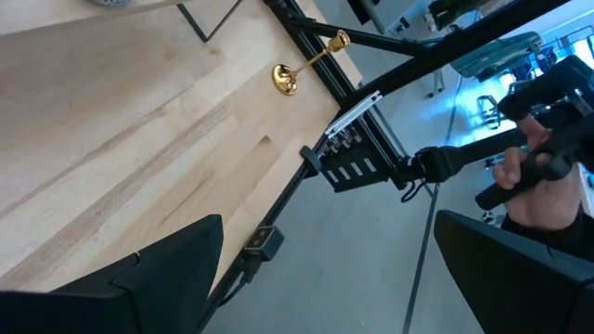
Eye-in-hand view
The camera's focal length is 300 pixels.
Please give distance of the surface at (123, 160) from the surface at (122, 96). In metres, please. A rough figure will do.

Taking depth into account, the surface at (123, 160) and the surface at (122, 96) are 0.09 metres apart.

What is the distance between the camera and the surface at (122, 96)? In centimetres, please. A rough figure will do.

The surface at (122, 96) lies at roughly 40 centimetres from the camera.

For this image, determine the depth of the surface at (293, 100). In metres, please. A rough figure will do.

The surface at (293, 100) is at a depth of 0.63 metres.

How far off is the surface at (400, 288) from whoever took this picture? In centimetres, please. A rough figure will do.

The distance from the camera to the surface at (400, 288) is 219 centimetres.

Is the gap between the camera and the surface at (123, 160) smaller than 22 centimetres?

no

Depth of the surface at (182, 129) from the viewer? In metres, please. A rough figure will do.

The z-distance from the camera to the surface at (182, 129) is 0.44 metres.

